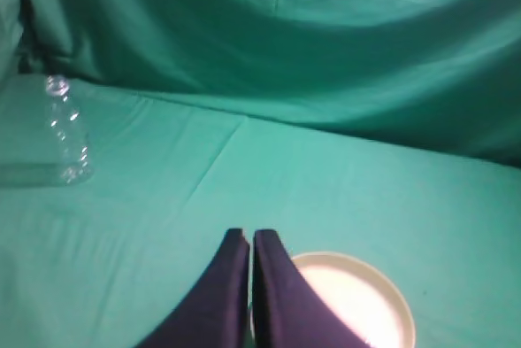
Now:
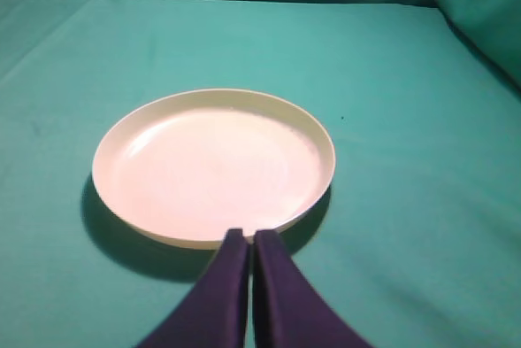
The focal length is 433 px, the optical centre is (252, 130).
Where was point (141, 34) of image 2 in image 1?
[275, 166]
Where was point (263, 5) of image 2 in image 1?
[371, 145]
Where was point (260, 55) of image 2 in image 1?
[365, 203]
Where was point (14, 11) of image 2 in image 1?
[186, 128]
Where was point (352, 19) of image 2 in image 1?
[445, 174]
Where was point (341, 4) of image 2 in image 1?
[438, 154]
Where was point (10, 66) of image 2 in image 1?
[187, 188]
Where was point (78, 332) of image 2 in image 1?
out of view
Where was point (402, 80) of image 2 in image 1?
[477, 251]
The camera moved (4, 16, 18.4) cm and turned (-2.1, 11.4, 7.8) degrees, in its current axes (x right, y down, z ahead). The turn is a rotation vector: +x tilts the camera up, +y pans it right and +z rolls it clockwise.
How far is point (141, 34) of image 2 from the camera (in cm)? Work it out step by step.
Same point in image 1: (275, 166)
Lens distortion: small
Corrected for the turn = (275, 166) rotated by (2.1, -11.4, -7.8) degrees = (192, 153)
Parallax in y = 153 - 34 = 119 px
Pixels from centre = 153 - 130 = 23 px
Depth = (focal length * move down - pixels from centre * move ahead) / parallax = (433 * 16 - 23 * 18.4) / 119 = (6928 - 423.2) / 119 = 6504.8 / 119 = 54.7 cm
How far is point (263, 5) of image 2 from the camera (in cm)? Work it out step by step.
Same point in image 1: (371, 145)
Lens distortion: small
Corrected for the turn = (371, 145) rotated by (2.1, -11.4, -7.8) degrees = (282, 119)
Parallax in y = 119 - 5 = 114 px
Pixels from centre = 119 - 130 = -11 px
Depth = (focal length * move down - pixels from centre * move ahead) / parallax = (433 * 16 - (-11) * 18.4) / 114 = (6928 - (-202.4)) / 114 = 7130.4 / 114 = 62.5 cm
